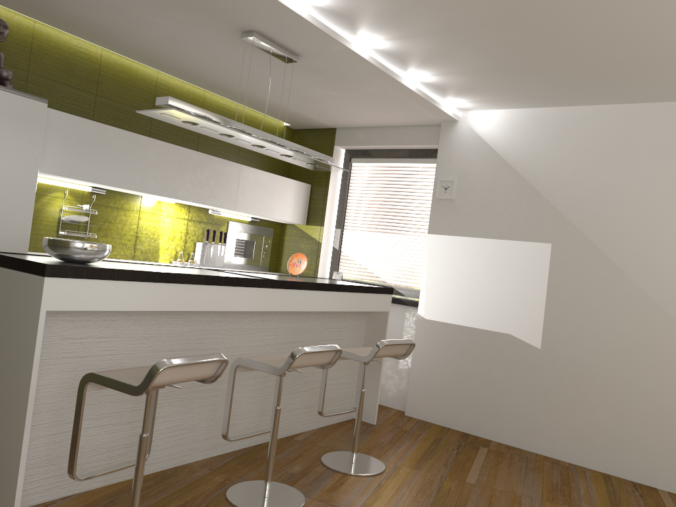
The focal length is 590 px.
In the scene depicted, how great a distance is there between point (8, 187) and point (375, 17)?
8.03 ft

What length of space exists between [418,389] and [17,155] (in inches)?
142

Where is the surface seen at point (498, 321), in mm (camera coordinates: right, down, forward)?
(1330, 560, 4845)

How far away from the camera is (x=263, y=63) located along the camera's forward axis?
14.1 feet

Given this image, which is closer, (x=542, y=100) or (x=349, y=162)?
(x=542, y=100)

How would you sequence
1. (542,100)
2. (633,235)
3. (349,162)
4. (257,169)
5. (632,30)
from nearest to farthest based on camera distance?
1. (632,30)
2. (633,235)
3. (542,100)
4. (257,169)
5. (349,162)

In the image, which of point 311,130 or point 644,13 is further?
point 311,130

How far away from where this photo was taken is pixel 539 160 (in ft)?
15.6

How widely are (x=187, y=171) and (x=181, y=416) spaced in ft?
7.26

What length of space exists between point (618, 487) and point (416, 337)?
1934 mm

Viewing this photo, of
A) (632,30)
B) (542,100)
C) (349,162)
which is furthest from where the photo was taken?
(349,162)

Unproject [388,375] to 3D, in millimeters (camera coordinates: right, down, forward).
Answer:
(476, 1147, 5514)

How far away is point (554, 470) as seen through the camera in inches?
166

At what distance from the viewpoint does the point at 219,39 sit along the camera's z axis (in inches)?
154

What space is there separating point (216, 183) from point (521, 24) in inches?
113

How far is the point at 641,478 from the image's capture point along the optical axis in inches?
164

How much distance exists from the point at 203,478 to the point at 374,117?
11.5 ft

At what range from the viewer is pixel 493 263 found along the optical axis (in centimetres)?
491

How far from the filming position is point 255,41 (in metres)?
3.75

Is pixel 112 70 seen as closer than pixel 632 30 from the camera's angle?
No

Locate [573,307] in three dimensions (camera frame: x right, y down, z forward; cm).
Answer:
(182, 42, 452)

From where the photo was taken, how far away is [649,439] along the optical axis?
4157 mm

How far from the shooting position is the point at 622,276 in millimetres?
4339
